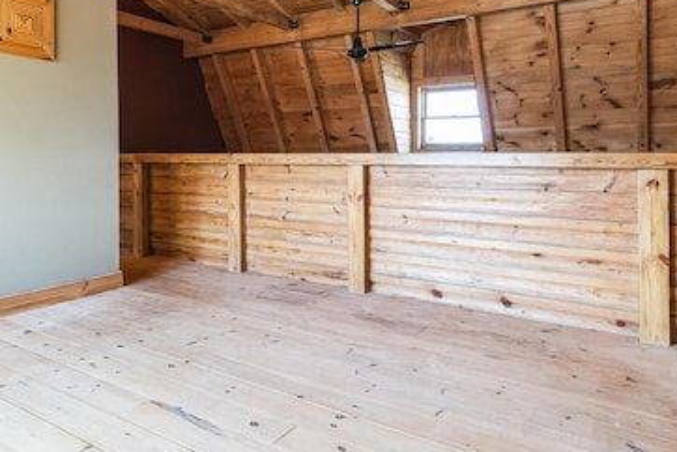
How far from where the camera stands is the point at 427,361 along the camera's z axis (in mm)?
2819

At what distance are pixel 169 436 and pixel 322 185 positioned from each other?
257cm

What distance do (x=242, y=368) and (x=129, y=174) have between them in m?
3.36

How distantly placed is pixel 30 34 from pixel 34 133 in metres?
0.65

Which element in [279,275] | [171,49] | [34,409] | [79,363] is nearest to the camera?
[34,409]

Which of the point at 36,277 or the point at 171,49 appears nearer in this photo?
the point at 36,277

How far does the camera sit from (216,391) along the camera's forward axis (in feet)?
7.68

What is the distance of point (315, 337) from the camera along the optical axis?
3.10 metres

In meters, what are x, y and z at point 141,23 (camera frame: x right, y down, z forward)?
(-2.51, -2.57, 6.23)

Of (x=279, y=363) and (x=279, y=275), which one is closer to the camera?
(x=279, y=363)

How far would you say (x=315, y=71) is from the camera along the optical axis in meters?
6.78

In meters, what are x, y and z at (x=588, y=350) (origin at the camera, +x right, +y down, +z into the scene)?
(1.27, 0.63, 3.08)

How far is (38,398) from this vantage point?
2170mm

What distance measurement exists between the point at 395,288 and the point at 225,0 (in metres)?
3.88

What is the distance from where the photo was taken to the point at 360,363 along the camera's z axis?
9.03 ft

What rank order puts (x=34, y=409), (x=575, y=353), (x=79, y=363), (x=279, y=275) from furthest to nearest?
(x=279, y=275) → (x=575, y=353) → (x=79, y=363) → (x=34, y=409)

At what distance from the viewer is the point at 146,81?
261 inches

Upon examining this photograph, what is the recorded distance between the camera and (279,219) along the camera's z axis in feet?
14.6

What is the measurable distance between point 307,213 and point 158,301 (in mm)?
1359

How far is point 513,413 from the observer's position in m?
2.30

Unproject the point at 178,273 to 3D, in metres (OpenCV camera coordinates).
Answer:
(-1.40, 0.40, 4.51)

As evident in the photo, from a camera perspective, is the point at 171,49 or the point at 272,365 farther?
the point at 171,49

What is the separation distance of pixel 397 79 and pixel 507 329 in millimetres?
4121
